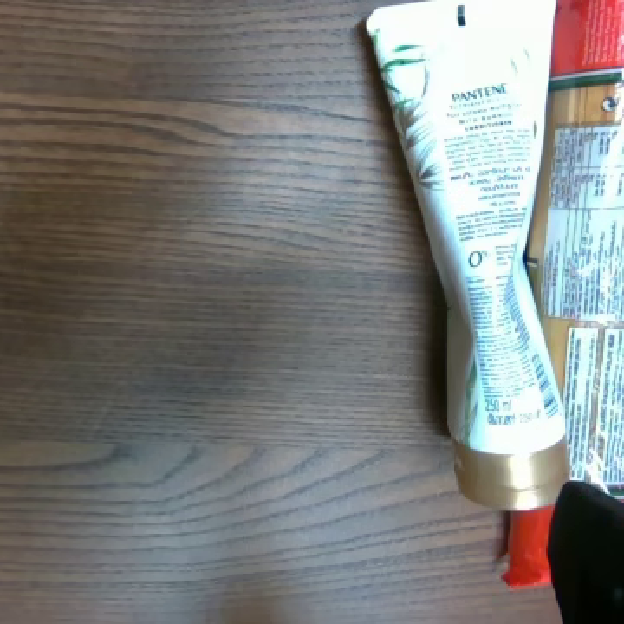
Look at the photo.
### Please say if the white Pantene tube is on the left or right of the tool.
I'm going with right.

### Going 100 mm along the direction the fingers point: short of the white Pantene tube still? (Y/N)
Y

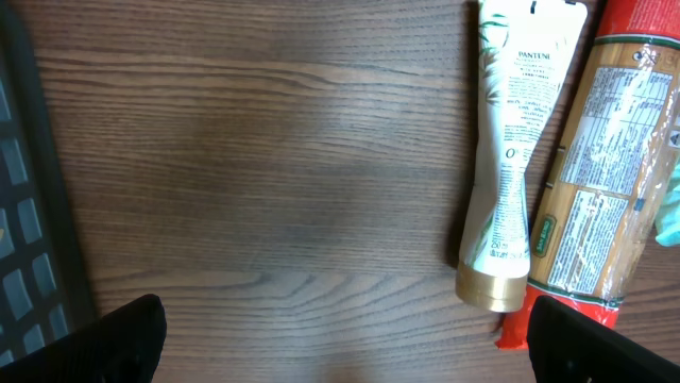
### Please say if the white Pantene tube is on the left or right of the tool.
I'm going with right.

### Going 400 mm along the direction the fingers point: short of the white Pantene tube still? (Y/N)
N

